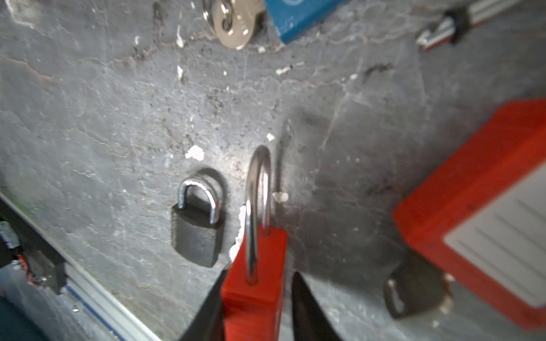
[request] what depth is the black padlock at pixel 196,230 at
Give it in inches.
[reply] 4.2 inches
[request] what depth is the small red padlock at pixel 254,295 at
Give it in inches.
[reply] 2.6 inches
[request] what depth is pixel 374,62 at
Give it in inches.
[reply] 2.6 inches
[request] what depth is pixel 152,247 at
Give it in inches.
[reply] 5.9 inches
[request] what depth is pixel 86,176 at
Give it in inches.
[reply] 6.2 inches
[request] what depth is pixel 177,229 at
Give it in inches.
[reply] 4.4 inches
